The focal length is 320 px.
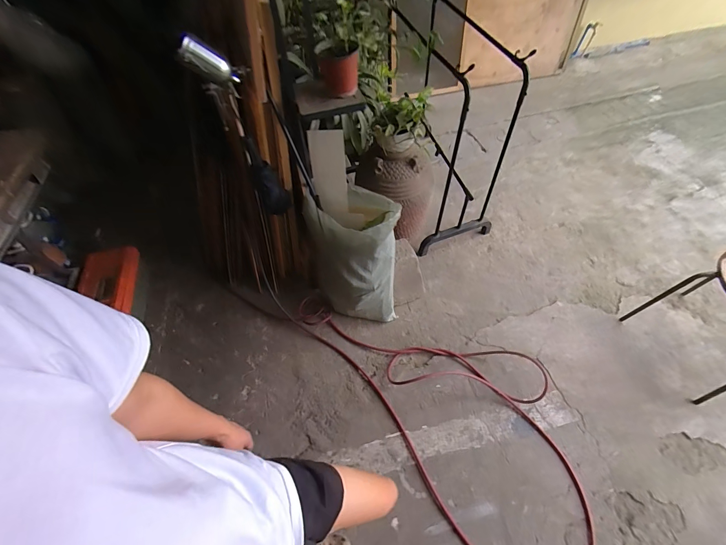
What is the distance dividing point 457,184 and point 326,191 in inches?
53.82

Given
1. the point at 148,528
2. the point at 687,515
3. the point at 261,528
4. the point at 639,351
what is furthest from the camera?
the point at 639,351

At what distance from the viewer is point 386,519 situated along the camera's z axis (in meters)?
1.129

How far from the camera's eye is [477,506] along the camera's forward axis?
1.133m

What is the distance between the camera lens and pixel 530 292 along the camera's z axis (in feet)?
5.359

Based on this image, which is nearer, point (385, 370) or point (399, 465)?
point (399, 465)

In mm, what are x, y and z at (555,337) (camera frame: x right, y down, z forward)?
(880, 295, 1484)

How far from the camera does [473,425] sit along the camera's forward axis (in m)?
1.282

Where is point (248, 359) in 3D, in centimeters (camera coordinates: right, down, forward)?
(-52.8, 39.9, 149.6)

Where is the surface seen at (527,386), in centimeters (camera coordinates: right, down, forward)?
(67.9, 46.9, 134.4)

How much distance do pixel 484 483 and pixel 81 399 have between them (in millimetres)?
1327

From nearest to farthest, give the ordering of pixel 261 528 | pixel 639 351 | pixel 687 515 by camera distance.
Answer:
pixel 261 528
pixel 687 515
pixel 639 351

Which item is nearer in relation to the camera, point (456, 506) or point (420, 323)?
point (456, 506)

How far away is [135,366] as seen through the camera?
33.2 centimetres

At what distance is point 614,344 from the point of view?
58.19 inches

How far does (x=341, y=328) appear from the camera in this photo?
1532 mm

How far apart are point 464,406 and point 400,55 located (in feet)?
4.593

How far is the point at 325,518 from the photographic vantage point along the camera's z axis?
1.843 feet

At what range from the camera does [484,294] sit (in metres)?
1.641

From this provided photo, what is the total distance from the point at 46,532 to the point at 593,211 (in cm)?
243.2

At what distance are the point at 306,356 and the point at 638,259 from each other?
5.932 feet

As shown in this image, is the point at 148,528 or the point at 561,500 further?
the point at 561,500

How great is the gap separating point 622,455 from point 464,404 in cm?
59.0
